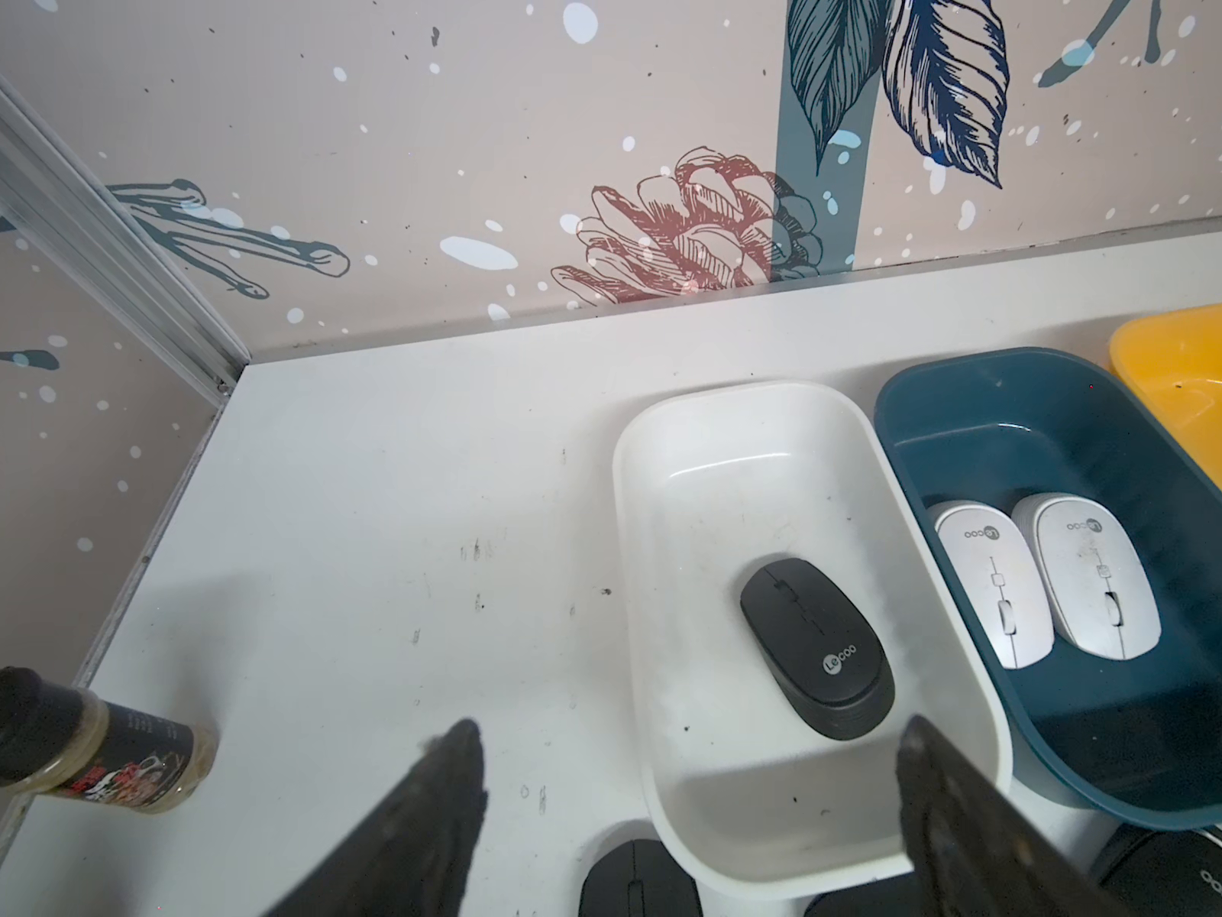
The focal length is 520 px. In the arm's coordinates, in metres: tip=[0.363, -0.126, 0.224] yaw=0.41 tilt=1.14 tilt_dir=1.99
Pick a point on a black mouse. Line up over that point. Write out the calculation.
Black mouse: pixel (814, 632)
Where the gripper would land: (701, 833)
Error right in the image ≈ 0.065 m
Error up in the image ≈ 0.084 m
Image right, in the arm's axes = (cos(yaw), sin(yaw)) = (cos(0.41), sin(0.41)) = (0.917, 0.399)
Image up, in the arm's axes = (-sin(yaw), cos(yaw)) = (-0.399, 0.917)
Move = error right * image right + error up * image up = 0.065 * (0.917, 0.399) + 0.084 * (-0.399, 0.917) = (0.026, 0.103) m
Goal = tip + move = (0.363, -0.126) + (0.026, 0.103) = (0.389, -0.023) m
Length of the move = sqrt(0.026^2 + 0.103^2) = 0.106 m
Lined up before moving (within 0.02 m)? 0.106 >= 0.02, so no
